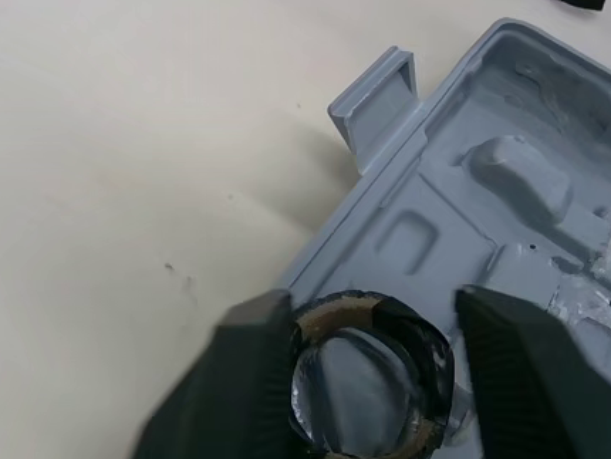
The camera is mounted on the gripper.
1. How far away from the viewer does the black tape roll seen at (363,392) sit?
13.1 centimeters.
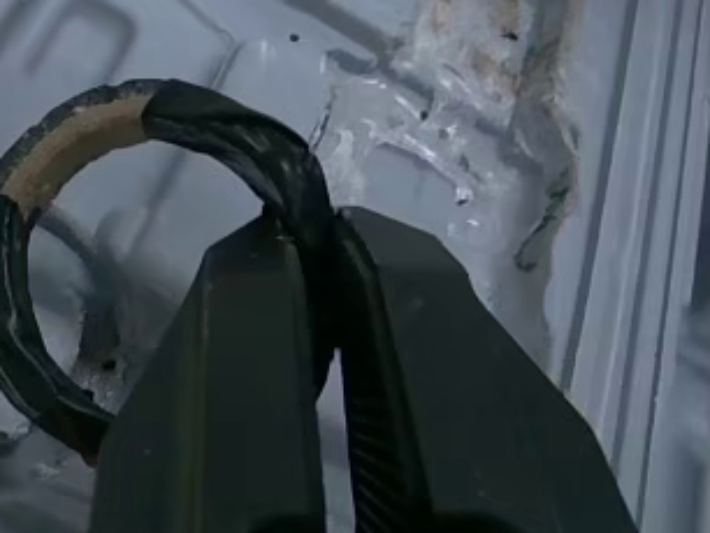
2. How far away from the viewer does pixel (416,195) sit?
17.5 centimeters.
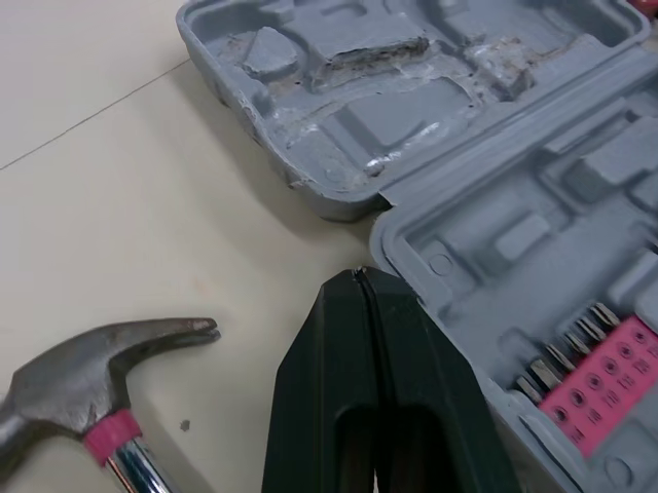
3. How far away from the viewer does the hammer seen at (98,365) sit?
12.4 centimeters.
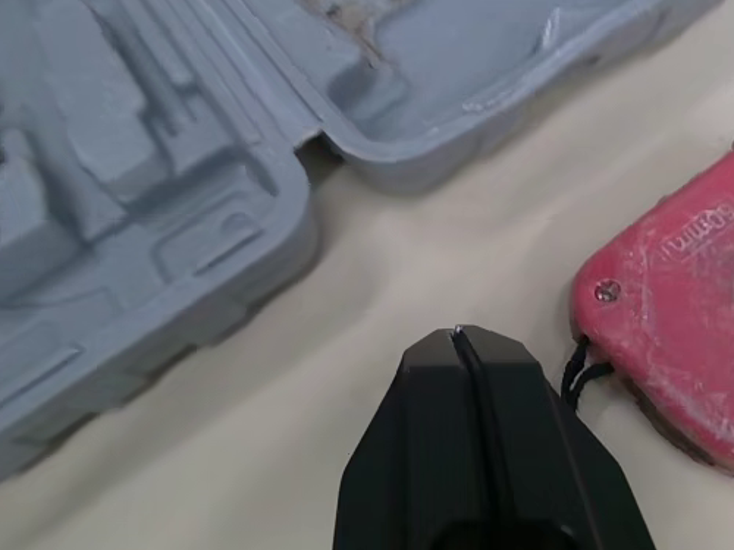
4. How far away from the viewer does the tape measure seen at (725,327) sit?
10.4 centimeters.
